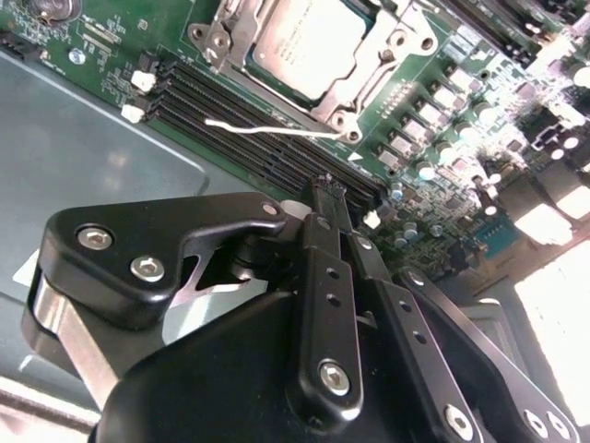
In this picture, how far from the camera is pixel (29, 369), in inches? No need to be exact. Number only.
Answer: 4
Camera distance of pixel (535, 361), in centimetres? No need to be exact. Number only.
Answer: 17
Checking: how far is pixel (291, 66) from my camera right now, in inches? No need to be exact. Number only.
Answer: 7
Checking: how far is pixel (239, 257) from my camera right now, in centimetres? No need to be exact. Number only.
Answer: 11
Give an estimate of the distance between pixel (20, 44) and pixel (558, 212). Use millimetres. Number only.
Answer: 289
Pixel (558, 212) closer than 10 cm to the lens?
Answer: no
